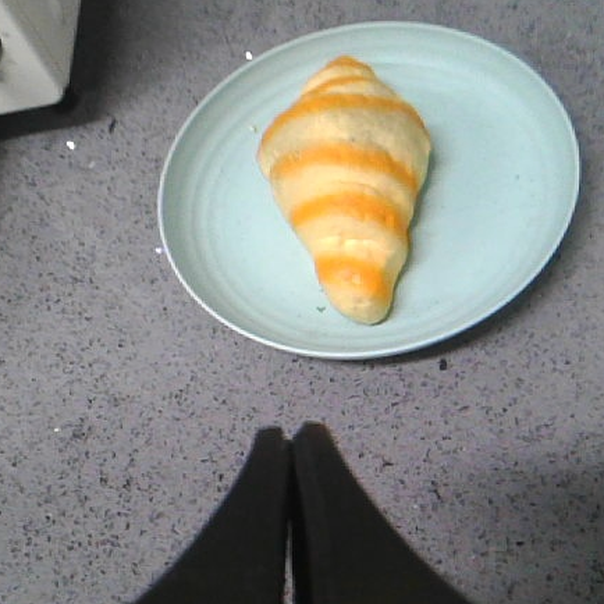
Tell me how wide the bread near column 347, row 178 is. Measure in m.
0.079
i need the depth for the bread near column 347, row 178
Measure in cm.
30.7
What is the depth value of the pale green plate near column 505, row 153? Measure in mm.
342
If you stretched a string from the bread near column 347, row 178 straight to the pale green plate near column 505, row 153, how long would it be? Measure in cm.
9.0
